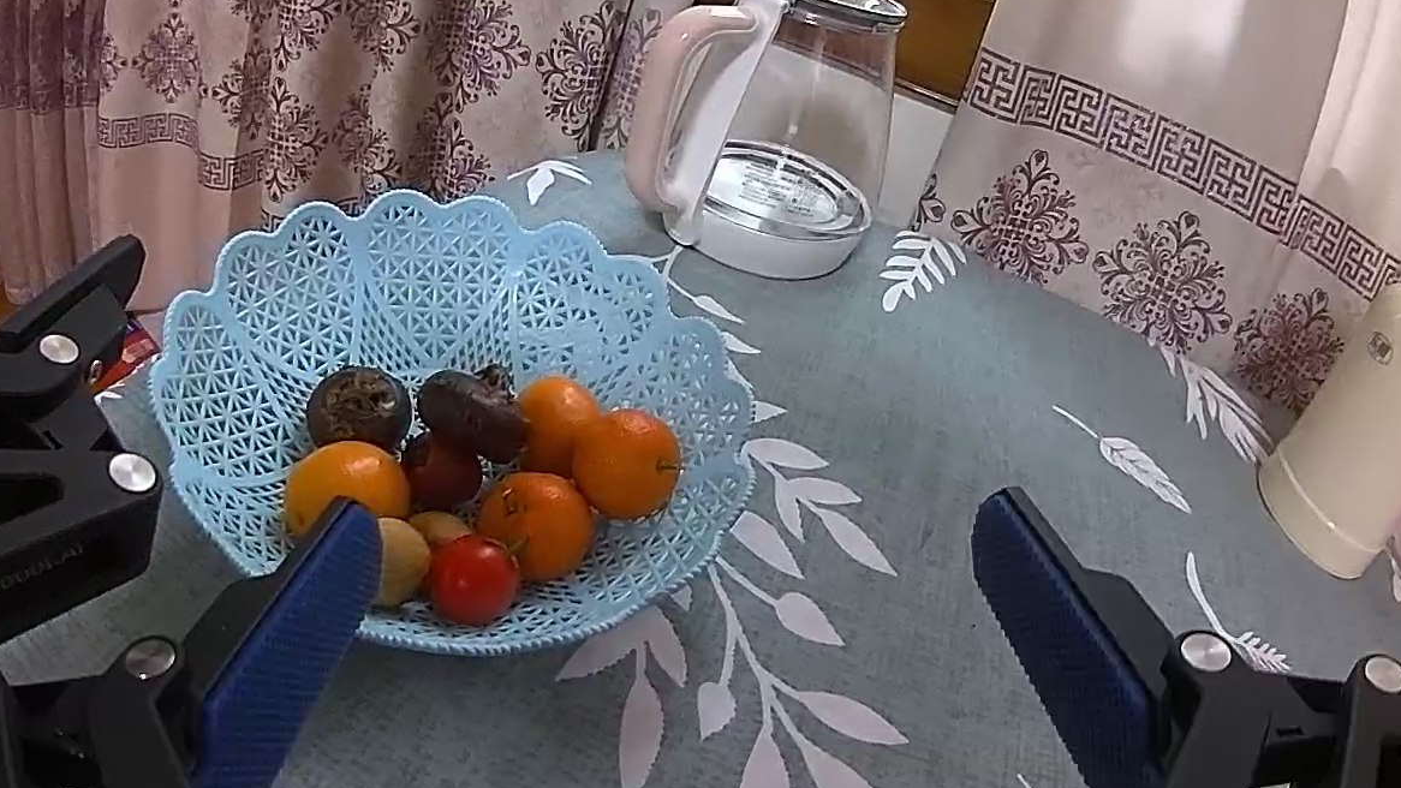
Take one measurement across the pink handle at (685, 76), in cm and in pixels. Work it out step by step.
Physical span ≈ 12.5 cm
Edges: (638, 198), (713, 6)
Apparent span = sqrt((713 - 638)^2 + (198 - 6)^2) = 206 px
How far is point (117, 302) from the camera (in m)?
0.119
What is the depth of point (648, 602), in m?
0.201
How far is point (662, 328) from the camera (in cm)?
32.0
